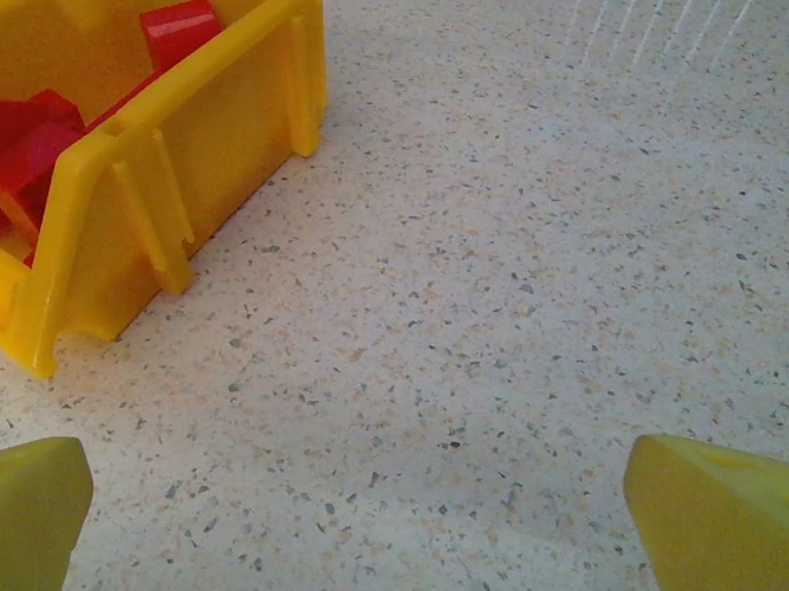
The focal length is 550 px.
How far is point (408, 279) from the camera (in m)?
0.211
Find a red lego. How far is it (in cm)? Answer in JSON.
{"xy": [176, 29], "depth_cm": 24.2}
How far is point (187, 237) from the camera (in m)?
0.187
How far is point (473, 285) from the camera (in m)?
0.209
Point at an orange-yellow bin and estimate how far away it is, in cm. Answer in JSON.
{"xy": [38, 18], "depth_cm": 22.4}
